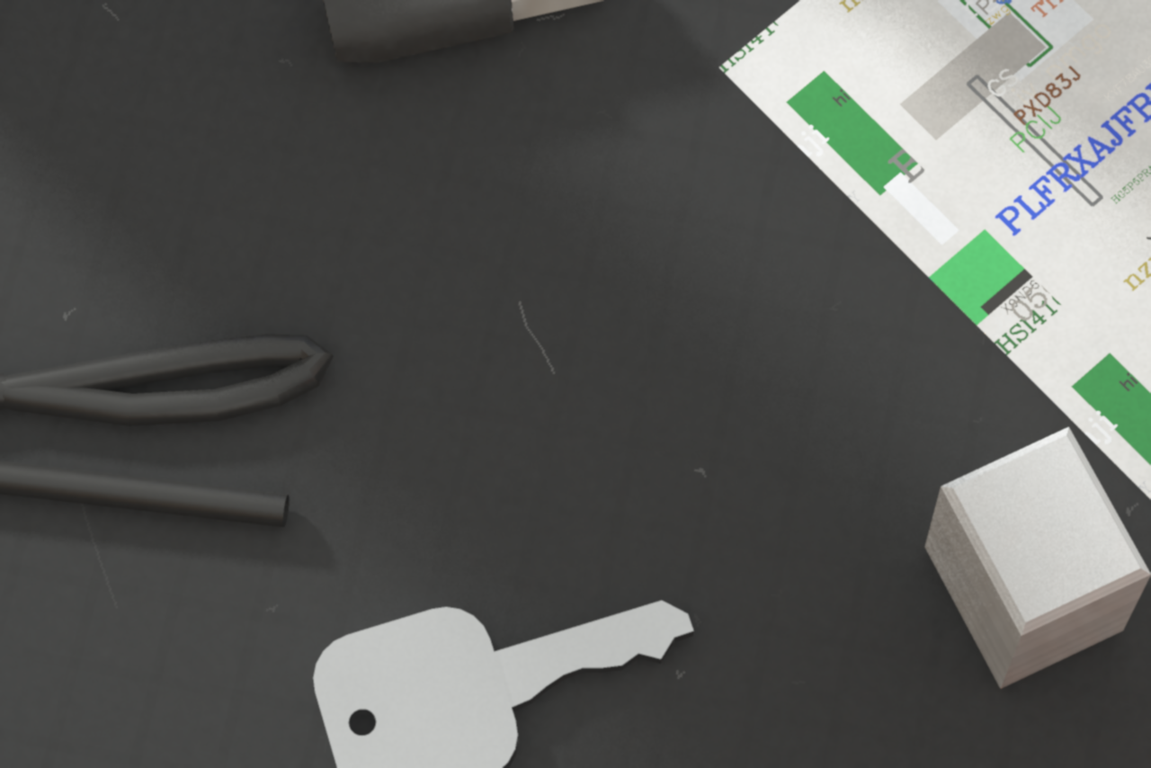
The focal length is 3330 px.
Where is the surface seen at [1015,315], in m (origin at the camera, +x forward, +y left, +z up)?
(0.504, -0.067, 0.010)

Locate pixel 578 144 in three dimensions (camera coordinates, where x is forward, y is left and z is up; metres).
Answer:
(0.515, 0.000, 0.037)

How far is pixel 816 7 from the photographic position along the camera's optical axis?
0.522 meters

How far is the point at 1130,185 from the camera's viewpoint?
20.09 inches

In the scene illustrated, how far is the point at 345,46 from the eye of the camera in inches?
20.14

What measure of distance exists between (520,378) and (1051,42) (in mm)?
99

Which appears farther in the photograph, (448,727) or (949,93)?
(949,93)

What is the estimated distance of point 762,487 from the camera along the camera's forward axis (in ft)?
1.625

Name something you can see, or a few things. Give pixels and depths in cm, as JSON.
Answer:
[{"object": "key", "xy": [465, 683], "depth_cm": 48.2}]

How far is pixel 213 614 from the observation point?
49.1 centimetres

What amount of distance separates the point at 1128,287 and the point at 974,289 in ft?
0.077

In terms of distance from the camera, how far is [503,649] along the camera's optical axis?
0.484 meters

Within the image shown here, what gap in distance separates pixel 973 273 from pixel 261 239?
10.9cm

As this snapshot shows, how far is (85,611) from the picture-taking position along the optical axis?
491 mm

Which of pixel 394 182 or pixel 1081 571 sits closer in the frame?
pixel 1081 571

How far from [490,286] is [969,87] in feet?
0.265

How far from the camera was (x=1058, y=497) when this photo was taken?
1.513ft

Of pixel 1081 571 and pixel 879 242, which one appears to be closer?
pixel 1081 571
